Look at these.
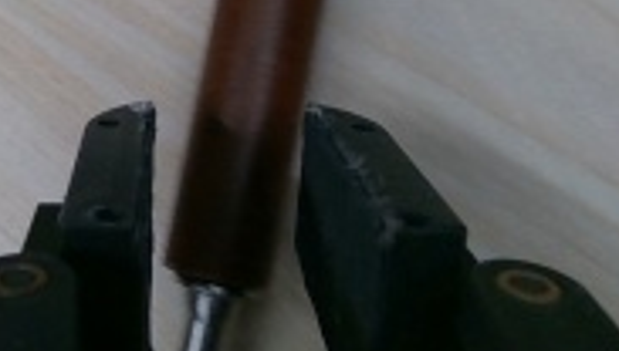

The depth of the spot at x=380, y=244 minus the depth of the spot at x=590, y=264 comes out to -2 inches.
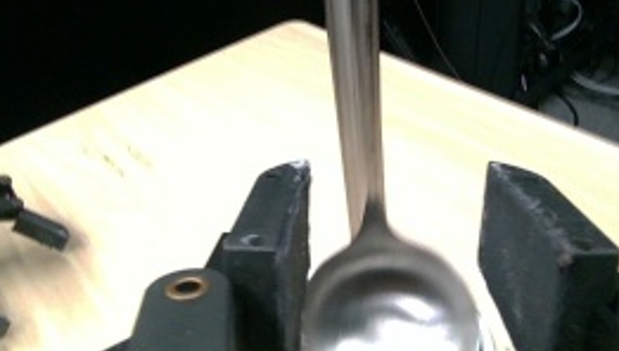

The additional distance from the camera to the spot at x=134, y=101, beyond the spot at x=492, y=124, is 5 inches.
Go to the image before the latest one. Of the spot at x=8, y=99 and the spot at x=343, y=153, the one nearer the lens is the spot at x=343, y=153.
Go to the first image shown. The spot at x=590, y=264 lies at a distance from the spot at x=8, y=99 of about 4 inches.
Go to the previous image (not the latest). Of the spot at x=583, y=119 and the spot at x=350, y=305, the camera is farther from the spot at x=583, y=119.
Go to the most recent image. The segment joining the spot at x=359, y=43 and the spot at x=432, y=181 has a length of 11 inches.
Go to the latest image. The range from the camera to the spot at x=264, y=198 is 3 inches.
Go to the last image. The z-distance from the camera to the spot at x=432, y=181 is 17 inches.
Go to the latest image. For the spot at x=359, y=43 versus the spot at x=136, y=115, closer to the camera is the spot at x=359, y=43.
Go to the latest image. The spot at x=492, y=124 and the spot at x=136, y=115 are 15 inches apart.
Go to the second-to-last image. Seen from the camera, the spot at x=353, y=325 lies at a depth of 3 inches.
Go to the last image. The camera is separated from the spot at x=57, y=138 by 23 inches.
